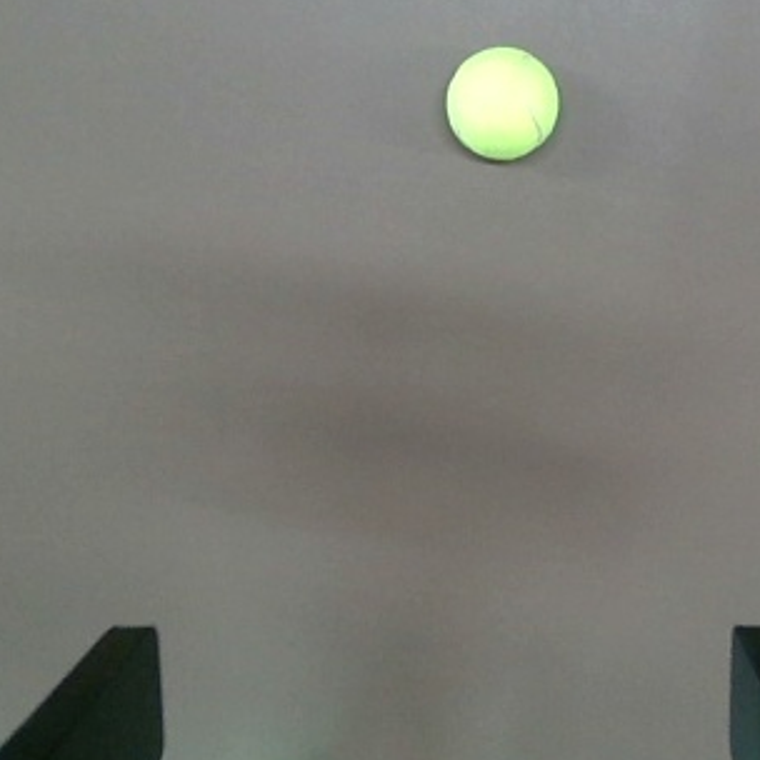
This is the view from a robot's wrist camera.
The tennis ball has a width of 0.067m.
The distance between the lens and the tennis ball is 0.557m.
